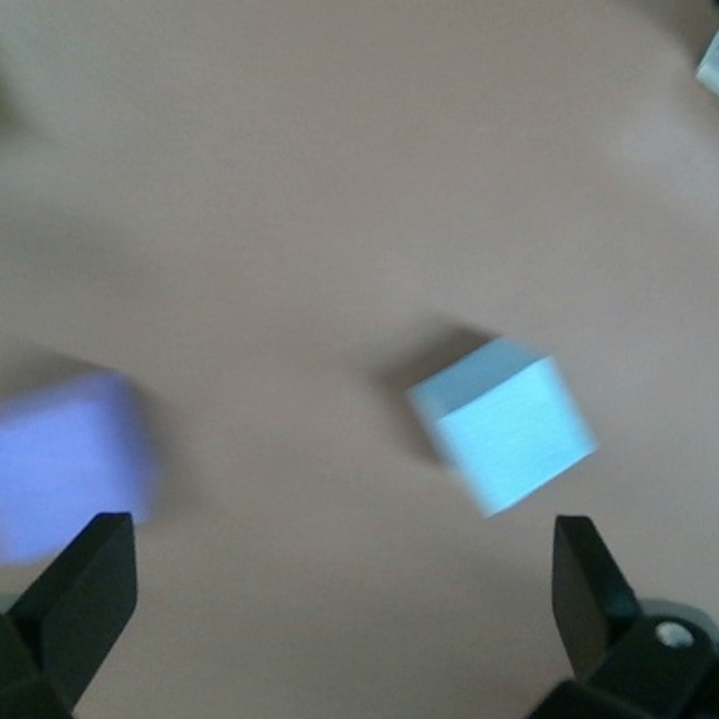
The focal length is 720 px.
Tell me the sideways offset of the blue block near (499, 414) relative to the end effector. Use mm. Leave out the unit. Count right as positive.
65
